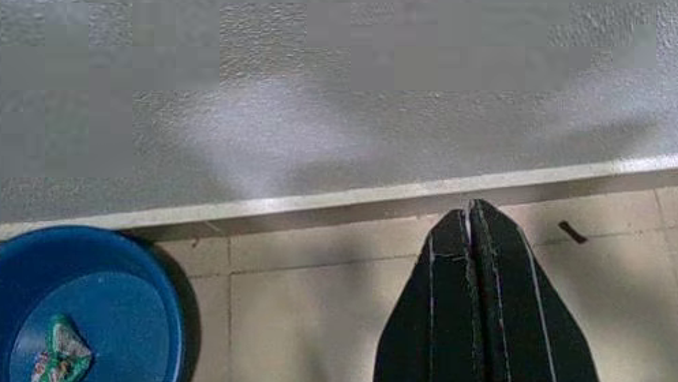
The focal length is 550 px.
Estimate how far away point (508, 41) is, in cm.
35.7
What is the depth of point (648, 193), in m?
0.770
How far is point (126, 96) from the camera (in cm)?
37.8
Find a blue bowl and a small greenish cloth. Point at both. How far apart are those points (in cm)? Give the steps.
Blue bowl: at (89, 274), depth ≈ 72.3 cm
Small greenish cloth: at (62, 366), depth ≈ 65.0 cm
Gap in the image plane ≈ 9.3 cm
Depth gap = 72.3 - 65.0 = 7.3 cm
Distance = sqrt(gap in the image plane^2 + depth gap^2) = sqrt(9.3^2 + 7.3^2) = 11.8 cm
